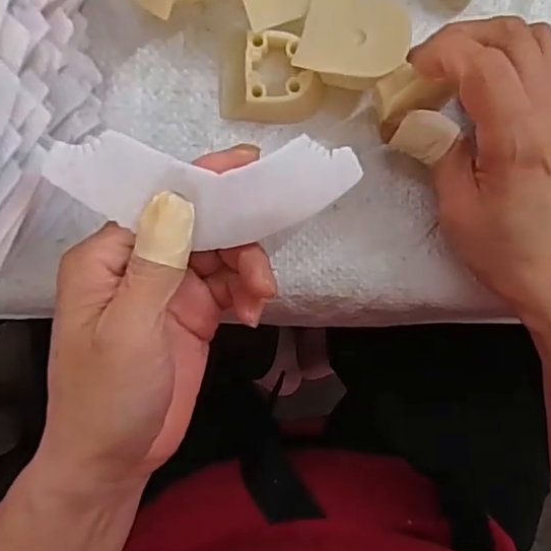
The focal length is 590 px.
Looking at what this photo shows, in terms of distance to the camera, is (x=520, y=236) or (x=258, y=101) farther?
(x=258, y=101)

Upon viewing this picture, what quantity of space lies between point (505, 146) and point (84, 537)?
22.3cm

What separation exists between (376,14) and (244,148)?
88 millimetres

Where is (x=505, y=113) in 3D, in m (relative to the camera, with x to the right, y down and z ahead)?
(0.085, -0.059, 0.214)

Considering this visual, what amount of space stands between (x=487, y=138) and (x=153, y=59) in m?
0.152

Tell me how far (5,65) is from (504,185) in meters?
0.183

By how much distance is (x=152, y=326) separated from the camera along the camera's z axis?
0.211m

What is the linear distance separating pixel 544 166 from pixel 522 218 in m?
0.021

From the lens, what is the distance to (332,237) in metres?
0.280

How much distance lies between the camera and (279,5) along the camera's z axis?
0.262m

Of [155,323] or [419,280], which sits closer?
[155,323]

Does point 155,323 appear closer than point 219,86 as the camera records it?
Yes

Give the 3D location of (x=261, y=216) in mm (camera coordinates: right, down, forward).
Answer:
(-5, -23, 237)

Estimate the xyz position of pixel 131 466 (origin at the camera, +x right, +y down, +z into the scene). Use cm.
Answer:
(-5.5, 7.4, 23.2)

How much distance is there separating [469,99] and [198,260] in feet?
0.414

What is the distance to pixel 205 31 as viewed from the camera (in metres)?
0.279

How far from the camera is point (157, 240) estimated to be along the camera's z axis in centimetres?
21.0

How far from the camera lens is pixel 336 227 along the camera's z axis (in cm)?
28.0

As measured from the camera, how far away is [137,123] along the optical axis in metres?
0.275

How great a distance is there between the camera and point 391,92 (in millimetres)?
251

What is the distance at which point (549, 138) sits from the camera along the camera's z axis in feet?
0.715
